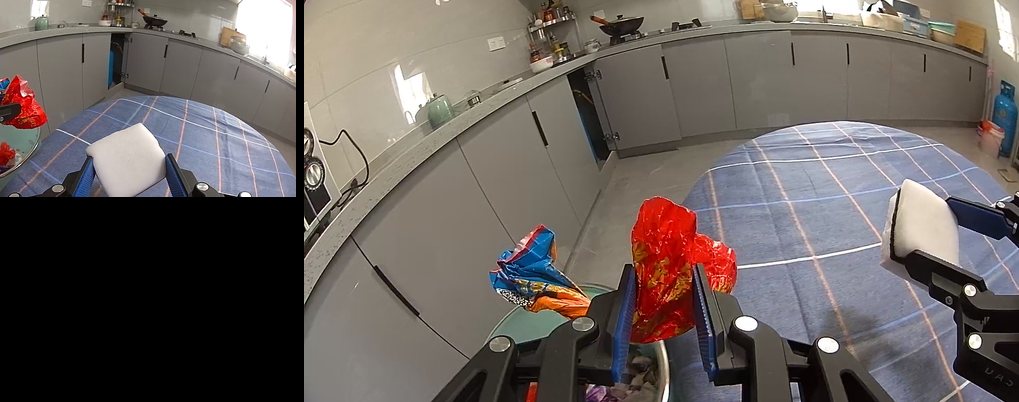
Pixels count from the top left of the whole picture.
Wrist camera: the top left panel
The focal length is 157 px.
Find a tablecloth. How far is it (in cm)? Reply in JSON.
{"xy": [218, 144], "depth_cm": 30.4}
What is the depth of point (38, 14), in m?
1.011
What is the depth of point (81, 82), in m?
1.167
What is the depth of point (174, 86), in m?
1.707
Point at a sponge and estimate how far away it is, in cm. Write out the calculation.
Pixel: (128, 161)
Edges: (98, 178), (158, 144)
Size in pixels = sqrt((158 - 98)^2 + (178 - 144)^2) = 69 px
Actual size ≈ 5.4 cm
Depth = focal length * actual size / size in pixels = 157 * 5.4 / 69 = 12.3 cm
